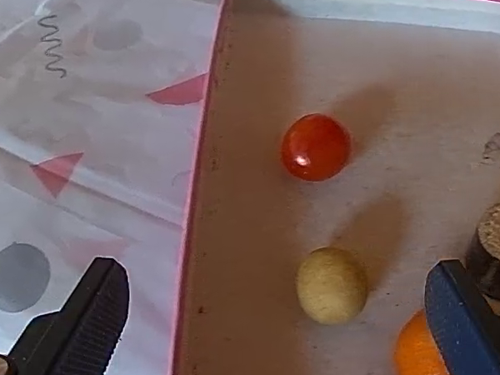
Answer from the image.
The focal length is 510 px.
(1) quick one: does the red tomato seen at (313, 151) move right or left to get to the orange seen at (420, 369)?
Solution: Right.
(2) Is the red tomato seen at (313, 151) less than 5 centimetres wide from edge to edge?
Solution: Yep.
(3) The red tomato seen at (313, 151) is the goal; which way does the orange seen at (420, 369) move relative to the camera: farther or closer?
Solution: Farther.
